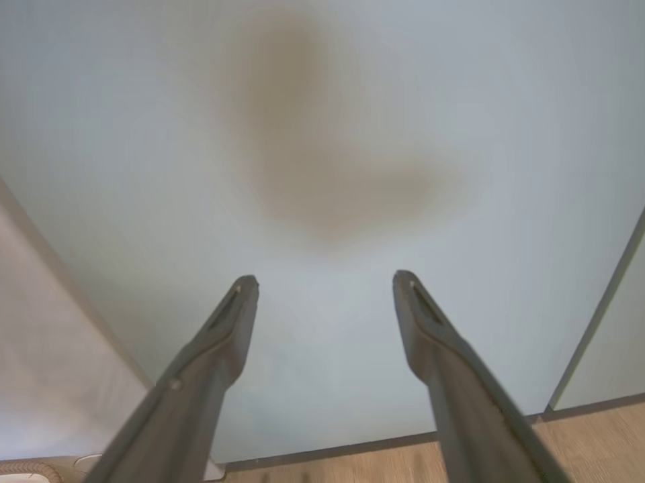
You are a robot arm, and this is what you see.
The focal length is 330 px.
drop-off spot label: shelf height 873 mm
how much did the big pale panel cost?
i can't tell the panel's price from a photo.

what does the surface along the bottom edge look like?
light brown, wood-look floor

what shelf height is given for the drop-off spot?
the shelf height given is 873 mm.

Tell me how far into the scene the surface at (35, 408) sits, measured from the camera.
~301 mm

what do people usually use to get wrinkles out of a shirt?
an iron or a steamer

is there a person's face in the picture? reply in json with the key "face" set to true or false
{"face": false}

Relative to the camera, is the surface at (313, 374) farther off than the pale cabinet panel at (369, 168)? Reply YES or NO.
YES

